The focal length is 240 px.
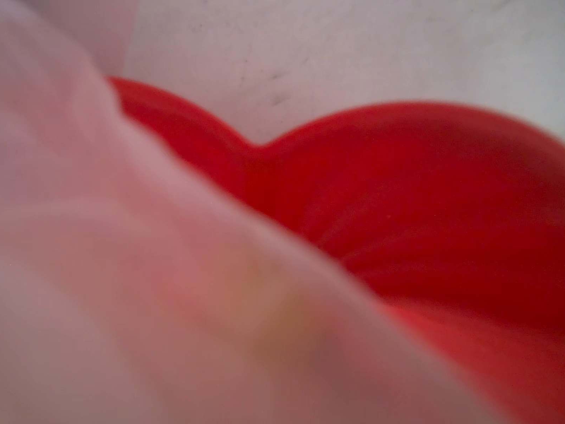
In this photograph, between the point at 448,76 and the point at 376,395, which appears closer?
the point at 376,395

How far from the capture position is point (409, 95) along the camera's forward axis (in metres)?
0.087

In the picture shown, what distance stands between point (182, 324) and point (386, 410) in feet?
0.182

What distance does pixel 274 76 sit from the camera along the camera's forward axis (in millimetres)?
84

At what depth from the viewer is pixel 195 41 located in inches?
3.10

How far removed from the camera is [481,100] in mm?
89

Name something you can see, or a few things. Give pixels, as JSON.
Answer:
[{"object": "plate", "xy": [439, 221]}]

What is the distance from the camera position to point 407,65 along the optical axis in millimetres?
84

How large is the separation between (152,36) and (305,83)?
0.187 ft

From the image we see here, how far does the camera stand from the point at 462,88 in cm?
8.7

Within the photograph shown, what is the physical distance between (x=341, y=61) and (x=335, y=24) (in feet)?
0.035

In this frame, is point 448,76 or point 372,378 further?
point 448,76

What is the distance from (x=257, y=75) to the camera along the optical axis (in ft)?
0.273

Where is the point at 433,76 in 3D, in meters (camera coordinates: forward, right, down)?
(0.086, 0.051, -0.044)

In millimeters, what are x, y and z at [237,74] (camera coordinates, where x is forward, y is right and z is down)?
(83, -17, -47)

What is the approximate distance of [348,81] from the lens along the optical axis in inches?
3.35

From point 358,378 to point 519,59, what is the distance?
0.106 m
